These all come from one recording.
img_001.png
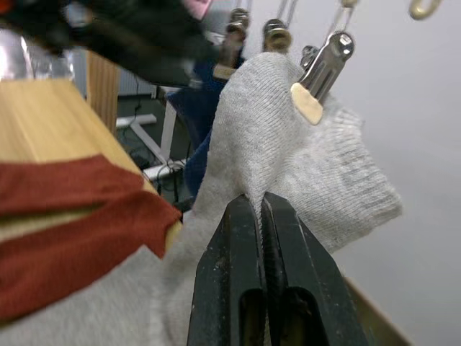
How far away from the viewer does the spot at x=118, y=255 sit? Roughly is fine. approximately 27 cm
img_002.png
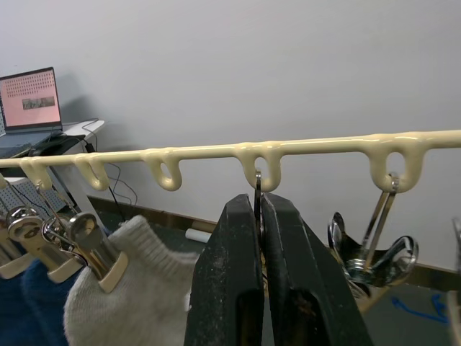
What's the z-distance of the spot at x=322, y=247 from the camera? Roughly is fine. approximately 7 cm
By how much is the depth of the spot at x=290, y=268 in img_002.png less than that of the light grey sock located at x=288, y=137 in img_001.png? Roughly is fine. 5 cm
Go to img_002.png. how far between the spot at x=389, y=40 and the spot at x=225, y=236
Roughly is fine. approximately 75 cm
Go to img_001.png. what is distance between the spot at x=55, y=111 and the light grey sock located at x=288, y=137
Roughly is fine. approximately 43 cm
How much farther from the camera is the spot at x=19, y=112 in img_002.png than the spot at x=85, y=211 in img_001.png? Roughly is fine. 73 cm
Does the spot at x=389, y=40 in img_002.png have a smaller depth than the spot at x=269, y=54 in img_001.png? no
